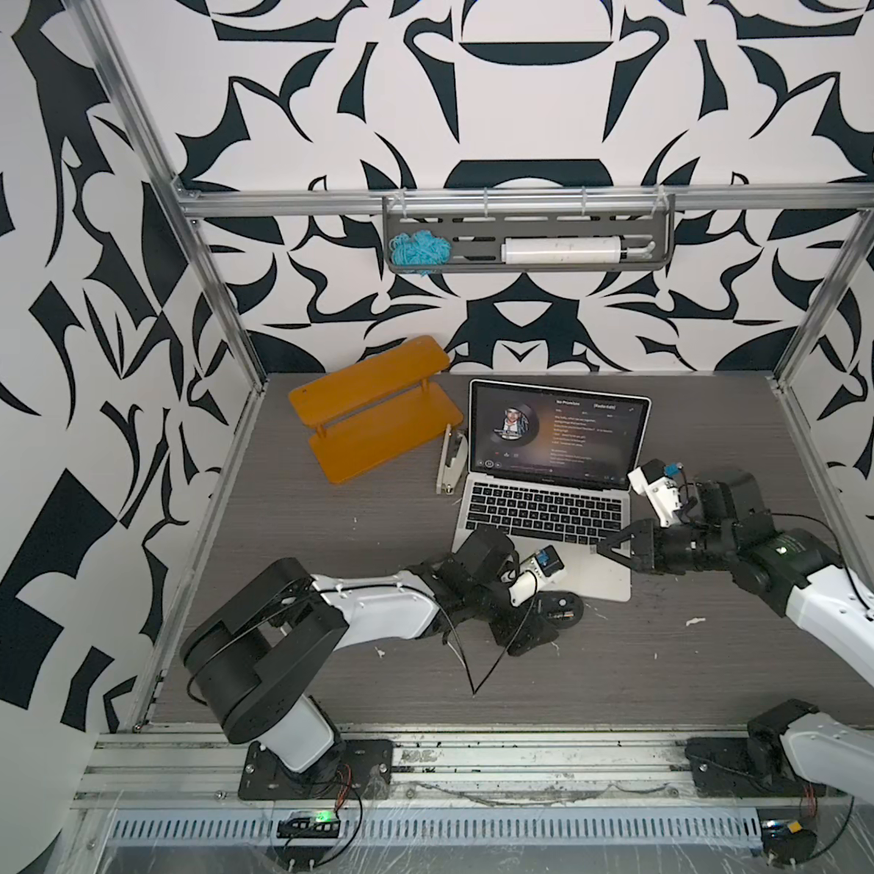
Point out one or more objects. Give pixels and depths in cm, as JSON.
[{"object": "grey stapler", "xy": [454, 446], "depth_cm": 107.6}, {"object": "teal cloth ball", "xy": [424, 252], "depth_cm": 92.1}, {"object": "white paper roll", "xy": [591, 253], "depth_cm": 91.5}]
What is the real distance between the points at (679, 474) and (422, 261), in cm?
53.4
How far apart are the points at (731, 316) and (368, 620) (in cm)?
97.0
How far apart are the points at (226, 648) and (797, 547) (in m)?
0.545
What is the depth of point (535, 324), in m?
1.166
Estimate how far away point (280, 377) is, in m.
1.230
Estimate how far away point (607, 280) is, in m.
1.086
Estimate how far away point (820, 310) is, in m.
1.104
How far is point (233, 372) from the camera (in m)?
1.206
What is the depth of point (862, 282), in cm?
102.1
